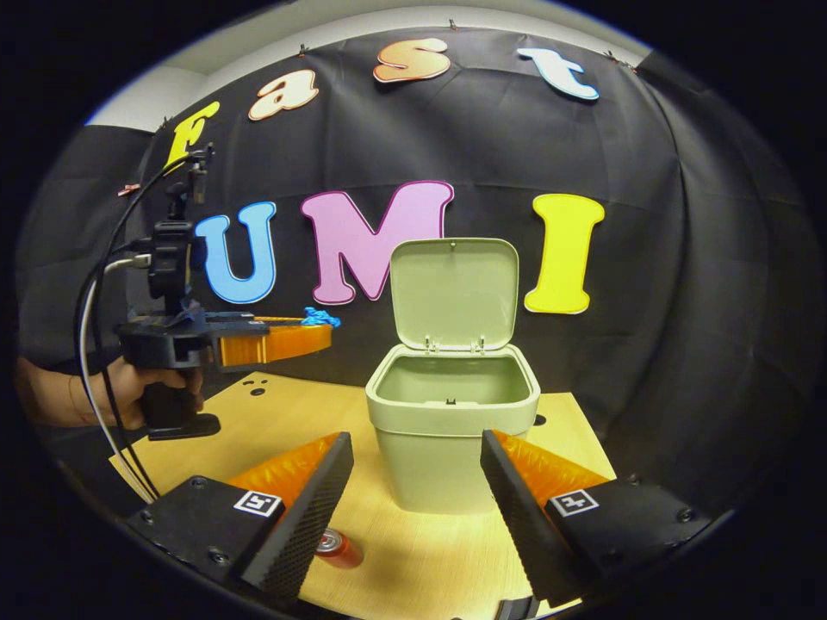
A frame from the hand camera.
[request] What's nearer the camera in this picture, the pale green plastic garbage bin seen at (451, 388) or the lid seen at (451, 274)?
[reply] the lid
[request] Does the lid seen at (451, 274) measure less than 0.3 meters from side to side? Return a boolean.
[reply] true
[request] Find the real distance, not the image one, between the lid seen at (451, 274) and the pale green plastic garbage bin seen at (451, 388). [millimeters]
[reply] about 243 millimeters
